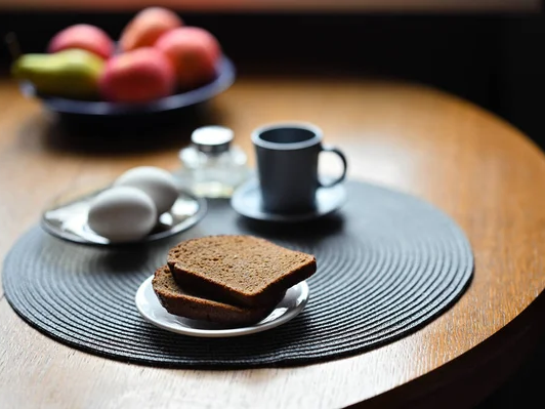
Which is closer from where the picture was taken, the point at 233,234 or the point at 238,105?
the point at 233,234

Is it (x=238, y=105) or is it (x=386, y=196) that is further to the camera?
(x=238, y=105)

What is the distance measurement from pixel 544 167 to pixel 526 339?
1.45 feet

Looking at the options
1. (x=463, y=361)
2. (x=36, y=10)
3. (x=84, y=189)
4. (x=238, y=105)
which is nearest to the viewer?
(x=463, y=361)

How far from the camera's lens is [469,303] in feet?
2.86

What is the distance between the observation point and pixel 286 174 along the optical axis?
41.5 inches

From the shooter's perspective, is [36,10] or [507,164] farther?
[36,10]

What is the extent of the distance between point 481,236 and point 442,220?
58 millimetres

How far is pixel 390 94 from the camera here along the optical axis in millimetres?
1567

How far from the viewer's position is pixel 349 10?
5.91 ft

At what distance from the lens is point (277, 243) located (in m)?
1.01

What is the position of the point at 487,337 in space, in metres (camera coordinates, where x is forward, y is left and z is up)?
(0.80, -0.20, -0.12)

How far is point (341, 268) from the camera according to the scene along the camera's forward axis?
3.12ft

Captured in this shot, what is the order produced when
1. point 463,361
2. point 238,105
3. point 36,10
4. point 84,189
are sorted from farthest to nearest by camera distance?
point 36,10, point 238,105, point 84,189, point 463,361

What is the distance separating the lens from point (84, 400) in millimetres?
726

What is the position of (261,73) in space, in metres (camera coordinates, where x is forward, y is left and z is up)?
(1.70, 0.02, 0.26)

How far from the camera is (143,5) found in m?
1.87

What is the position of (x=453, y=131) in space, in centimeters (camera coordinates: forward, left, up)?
(140, -29, 12)

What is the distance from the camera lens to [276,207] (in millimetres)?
1070

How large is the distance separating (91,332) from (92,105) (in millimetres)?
647

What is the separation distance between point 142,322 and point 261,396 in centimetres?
17

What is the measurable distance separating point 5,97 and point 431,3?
34.0 inches

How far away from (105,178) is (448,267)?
53 cm
